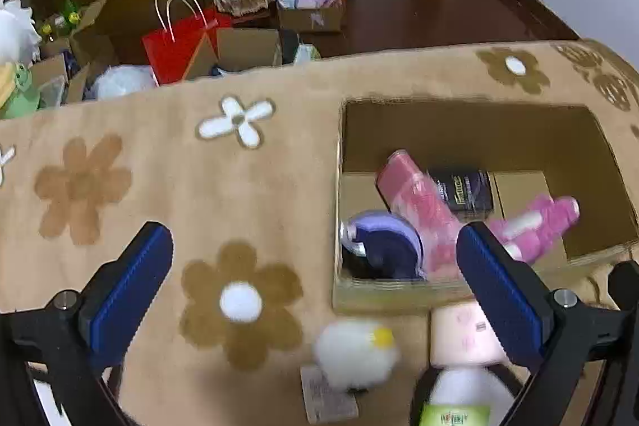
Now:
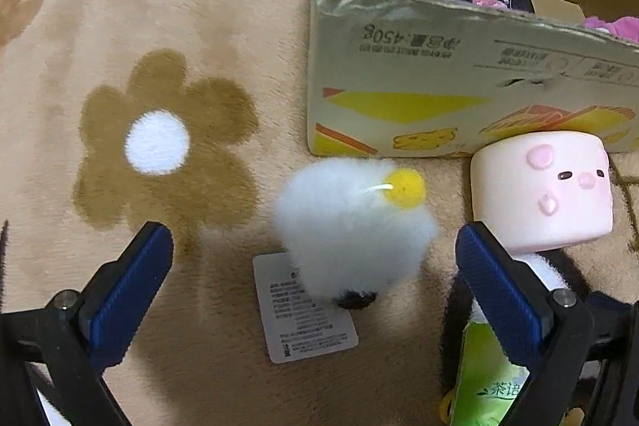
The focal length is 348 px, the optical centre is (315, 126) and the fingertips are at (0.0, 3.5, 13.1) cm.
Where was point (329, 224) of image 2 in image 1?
[342, 356]
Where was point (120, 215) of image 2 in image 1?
[216, 342]
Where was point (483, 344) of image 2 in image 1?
[432, 416]
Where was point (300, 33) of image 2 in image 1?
[328, 231]
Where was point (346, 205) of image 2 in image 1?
[351, 347]
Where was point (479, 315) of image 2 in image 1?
[433, 399]
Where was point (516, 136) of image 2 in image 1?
[453, 304]
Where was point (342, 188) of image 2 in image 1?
[348, 339]
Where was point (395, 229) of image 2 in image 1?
[376, 360]
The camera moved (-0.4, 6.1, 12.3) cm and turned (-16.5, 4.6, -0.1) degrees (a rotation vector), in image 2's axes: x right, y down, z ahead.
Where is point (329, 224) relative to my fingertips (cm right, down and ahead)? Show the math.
In image 1: (342, 356)
Lens distortion: too large to triangulate
Estimated depth: about 11.1 cm
Right of the camera = (x - centre x) * depth / focal length = (329 - 315) * 11.1 / 348 = 0.4 cm
Down from the camera = (y - centre y) * depth / focal length = (224 - 126) * 11.1 / 348 = 3.1 cm
Offset = (right, down, depth) - fingertips = (0.4, 3.1, 11.1) - (0.0, 3.5, 13.1) = (0.4, -0.4, -2.0) cm
If I closed now, would that point be between the fingertips? yes
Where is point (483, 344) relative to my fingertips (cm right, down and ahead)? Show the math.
In image 1: (432, 416)
Lens distortion: too large to triangulate
Estimated depth: about 11.3 cm
Right of the camera: about 7.1 cm
Down from the camera: about 9.2 cm
Offset = (right, down, depth) - fingertips = (7.1, 9.2, 11.3) - (0.0, 3.5, 13.1) = (7.1, 5.7, -1.8) cm
If I closed now, would that point be between the fingertips? no
